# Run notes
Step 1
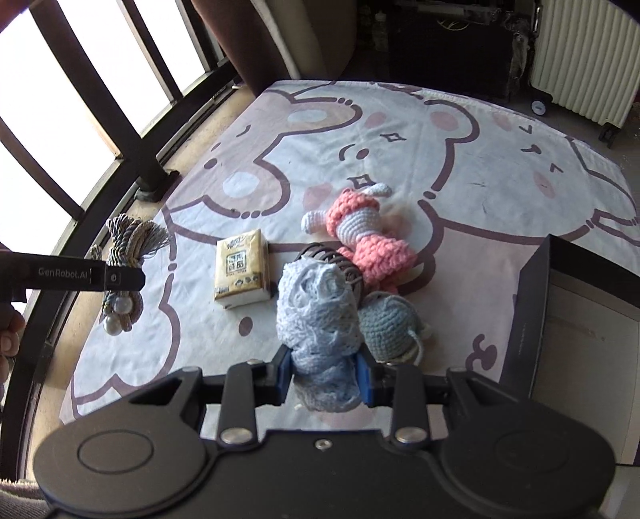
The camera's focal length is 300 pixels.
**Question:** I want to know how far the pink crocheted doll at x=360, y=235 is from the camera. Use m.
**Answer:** 0.27 m

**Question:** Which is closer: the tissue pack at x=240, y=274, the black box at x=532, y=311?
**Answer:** the black box

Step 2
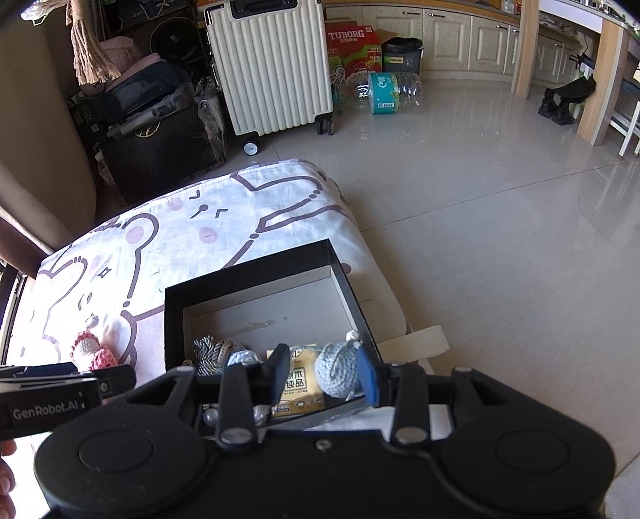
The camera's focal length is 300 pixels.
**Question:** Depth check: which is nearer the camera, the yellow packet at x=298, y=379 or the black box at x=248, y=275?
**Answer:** the yellow packet

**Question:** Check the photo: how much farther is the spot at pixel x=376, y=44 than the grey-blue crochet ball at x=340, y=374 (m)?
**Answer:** 0.71 m

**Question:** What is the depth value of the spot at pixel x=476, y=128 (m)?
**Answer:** 0.95 m

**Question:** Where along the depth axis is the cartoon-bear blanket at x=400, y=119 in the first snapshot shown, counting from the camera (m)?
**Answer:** 0.39 m

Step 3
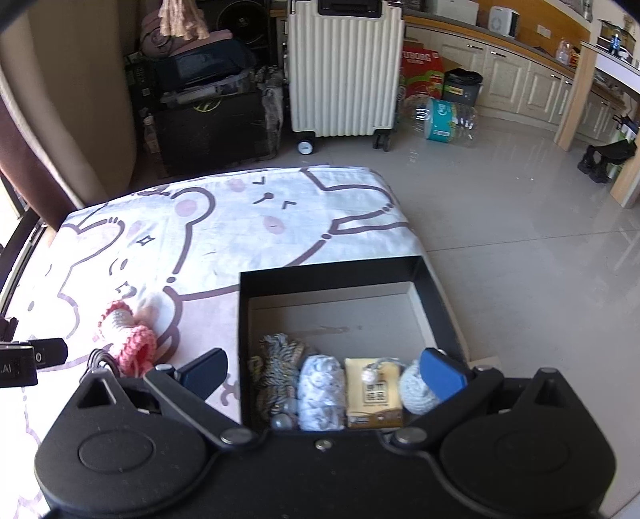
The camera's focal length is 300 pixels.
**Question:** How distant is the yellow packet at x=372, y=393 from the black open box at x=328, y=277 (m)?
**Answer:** 0.13 m

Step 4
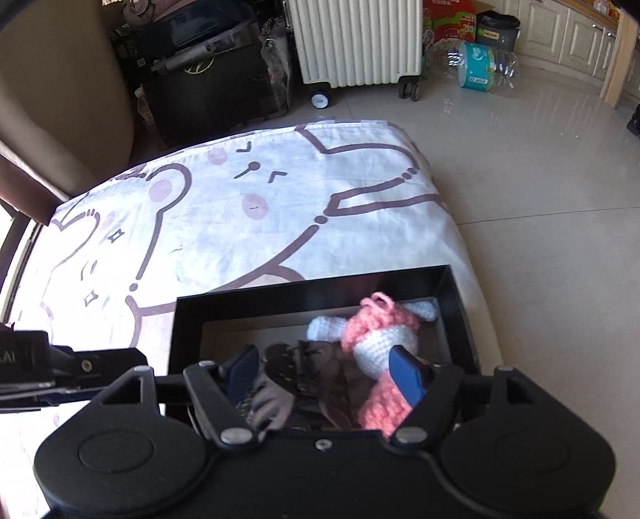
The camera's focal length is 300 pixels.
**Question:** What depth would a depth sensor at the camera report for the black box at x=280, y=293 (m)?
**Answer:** 0.21 m

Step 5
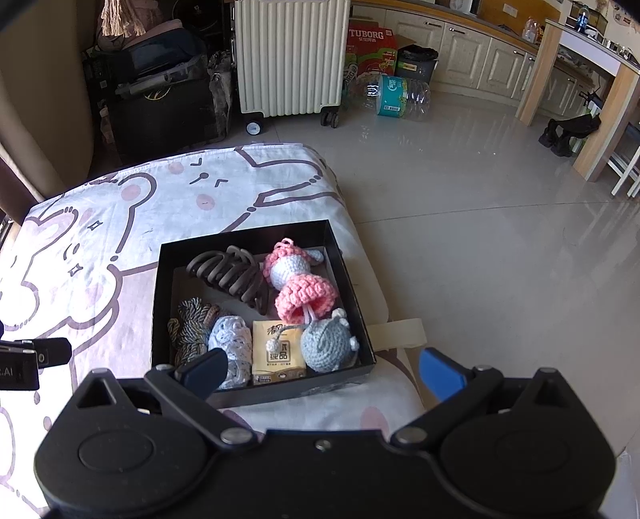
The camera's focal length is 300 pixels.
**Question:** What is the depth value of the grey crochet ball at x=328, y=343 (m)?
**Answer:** 0.26 m

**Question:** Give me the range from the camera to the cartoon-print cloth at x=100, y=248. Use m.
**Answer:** 0.38 m

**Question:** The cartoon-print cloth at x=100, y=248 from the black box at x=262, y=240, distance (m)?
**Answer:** 0.29 m

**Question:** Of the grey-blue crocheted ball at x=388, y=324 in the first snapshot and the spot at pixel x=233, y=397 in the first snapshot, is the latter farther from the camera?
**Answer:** no

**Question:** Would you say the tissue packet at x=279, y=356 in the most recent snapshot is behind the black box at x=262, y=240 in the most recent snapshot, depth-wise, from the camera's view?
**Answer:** no

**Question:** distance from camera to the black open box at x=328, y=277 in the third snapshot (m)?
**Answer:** 0.32 m

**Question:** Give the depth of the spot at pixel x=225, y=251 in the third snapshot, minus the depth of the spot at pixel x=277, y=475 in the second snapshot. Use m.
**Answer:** 0.36 m

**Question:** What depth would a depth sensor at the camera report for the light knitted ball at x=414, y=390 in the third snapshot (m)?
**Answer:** 0.24 m

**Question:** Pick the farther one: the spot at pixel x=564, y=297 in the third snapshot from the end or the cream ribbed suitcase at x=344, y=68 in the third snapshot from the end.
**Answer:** the cream ribbed suitcase at x=344, y=68 in the third snapshot from the end

